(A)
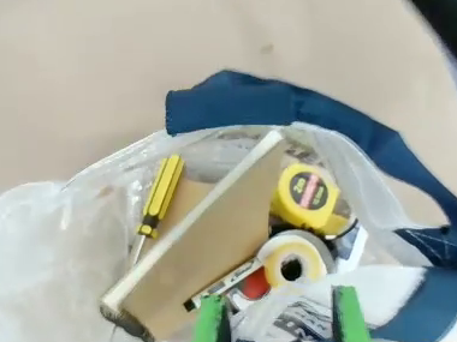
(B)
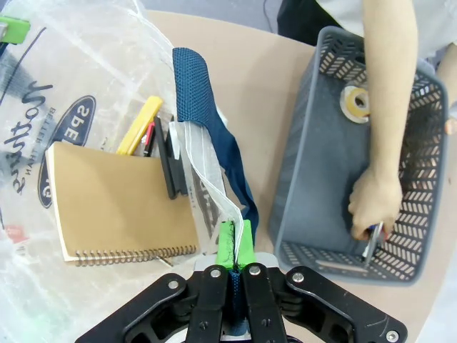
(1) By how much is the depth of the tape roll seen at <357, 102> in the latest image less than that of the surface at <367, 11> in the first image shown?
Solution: 6.4 cm.
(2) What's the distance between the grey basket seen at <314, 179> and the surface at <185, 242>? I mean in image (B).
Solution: 22.7 cm.
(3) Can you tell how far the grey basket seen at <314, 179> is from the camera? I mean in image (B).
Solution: 41.0 cm.
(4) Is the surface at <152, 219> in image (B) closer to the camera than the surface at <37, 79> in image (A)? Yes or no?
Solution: Yes.
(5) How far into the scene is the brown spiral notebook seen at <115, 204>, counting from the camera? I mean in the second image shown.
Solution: 28.5 cm.
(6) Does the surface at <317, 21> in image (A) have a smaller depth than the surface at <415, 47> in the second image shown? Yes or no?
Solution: No.
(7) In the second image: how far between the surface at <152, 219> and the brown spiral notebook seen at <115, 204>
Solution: 5.8 cm.
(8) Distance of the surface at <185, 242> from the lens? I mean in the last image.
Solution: 36.1 cm.
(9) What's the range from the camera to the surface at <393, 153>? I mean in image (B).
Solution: 29.6 cm.
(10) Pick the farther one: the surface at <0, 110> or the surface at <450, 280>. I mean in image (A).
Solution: The surface at <0, 110>.
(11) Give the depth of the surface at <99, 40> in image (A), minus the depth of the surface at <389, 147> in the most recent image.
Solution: 13.5 cm.
